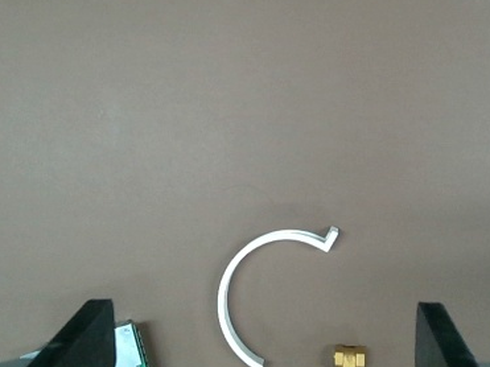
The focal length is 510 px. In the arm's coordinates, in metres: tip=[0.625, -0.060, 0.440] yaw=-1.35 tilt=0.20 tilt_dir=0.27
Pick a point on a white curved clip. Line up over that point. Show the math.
White curved clip: at (312, 239)
Where the gripper would land: (294, 230)
Gap right in the picture: about 0.020 m
Gap up in the picture: about -0.010 m
Picture right, in the arm's axes = (cos(yaw), sin(yaw)) = (cos(-1.35), sin(-1.35)) = (0.219, -0.976)
Picture up, in the arm's axes = (-sin(yaw), cos(yaw)) = (0.976, 0.219)
Move = gap right * picture right + gap up * picture up = 0.020 * (0.219, -0.976) + (-0.010) * (0.976, 0.219) = (-0.005, -0.022) m
New position = tip + move = (0.625, -0.060) + (-0.005, -0.022) = (0.620, -0.082) m
Length of the move = sqrt((-0.005)^2 + (-0.022)^2) = 0.023 m
Already lined up (within 0.02 m)? 0.023 >= 0.02, so no
